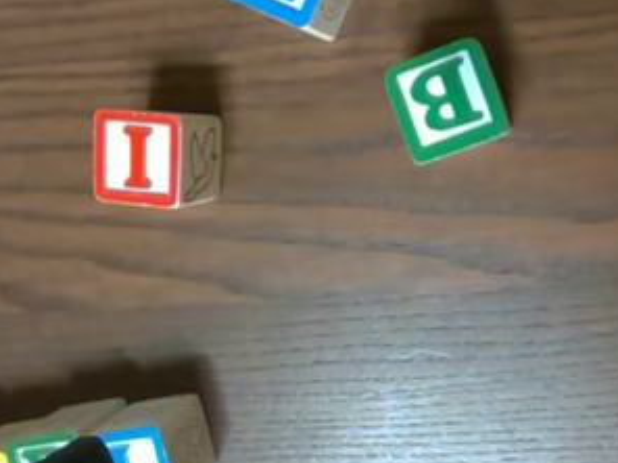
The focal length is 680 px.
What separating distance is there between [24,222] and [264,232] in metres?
0.096

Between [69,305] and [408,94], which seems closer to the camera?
[408,94]

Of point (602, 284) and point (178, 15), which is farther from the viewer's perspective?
point (178, 15)

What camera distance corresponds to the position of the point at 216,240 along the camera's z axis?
260 mm

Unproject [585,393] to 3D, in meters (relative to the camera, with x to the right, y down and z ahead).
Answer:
(0.097, 0.057, 0.225)

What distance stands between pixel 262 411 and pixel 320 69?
12.9cm

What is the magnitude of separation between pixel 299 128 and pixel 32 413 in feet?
0.529

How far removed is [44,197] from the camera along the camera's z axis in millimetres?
280

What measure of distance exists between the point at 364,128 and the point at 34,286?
5.72 inches

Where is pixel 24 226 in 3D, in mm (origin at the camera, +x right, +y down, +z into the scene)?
(-107, -2, 284)

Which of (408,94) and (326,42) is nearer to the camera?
(408,94)

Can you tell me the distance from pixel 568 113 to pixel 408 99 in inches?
2.29

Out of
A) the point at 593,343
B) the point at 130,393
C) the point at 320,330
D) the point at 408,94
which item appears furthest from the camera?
the point at 130,393

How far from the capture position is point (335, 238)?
0.807 ft

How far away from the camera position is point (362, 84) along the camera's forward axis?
235 millimetres

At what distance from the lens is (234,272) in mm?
260

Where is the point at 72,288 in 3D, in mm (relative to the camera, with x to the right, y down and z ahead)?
(-89, 22, 282)

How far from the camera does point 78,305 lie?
28.2 centimetres

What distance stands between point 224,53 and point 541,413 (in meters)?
0.171

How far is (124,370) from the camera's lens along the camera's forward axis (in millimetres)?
280

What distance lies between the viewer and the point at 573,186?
217 mm

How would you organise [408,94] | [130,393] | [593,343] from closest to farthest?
[408,94], [593,343], [130,393]

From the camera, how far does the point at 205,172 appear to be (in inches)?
9.64
